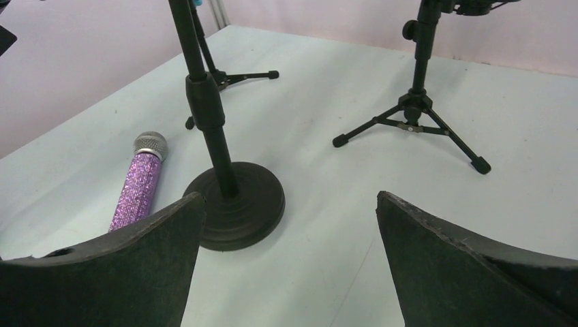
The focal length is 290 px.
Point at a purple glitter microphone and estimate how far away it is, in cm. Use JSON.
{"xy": [151, 148], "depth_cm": 44.0}
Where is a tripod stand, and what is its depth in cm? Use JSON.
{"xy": [414, 103], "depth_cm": 38.0}
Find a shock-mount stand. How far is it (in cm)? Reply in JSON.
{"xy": [225, 80], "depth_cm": 58.2}
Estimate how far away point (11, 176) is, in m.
0.517
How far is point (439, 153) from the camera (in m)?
0.396
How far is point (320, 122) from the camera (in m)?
0.483
